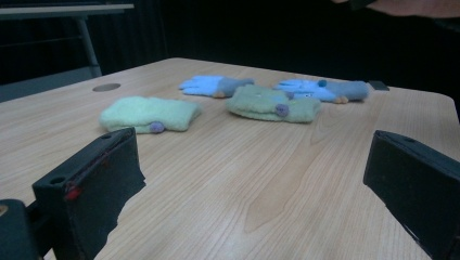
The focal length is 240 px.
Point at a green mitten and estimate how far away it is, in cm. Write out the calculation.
Position in the image: (154, 115)
Endpoints: (102, 112), (193, 118)
Size in pixels = √((193 - 102)² + (118 - 112)²) = 91 px
Physical size ≈ 10.9 cm
Distance from the camera = focal length × physical size / size in pixels = 240 × 10.9 / 91 = 28.7 cm
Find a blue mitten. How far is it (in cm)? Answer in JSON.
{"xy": [215, 86], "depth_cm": 39.2}
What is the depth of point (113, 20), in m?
1.819
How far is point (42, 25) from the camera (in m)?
1.340
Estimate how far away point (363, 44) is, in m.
0.536
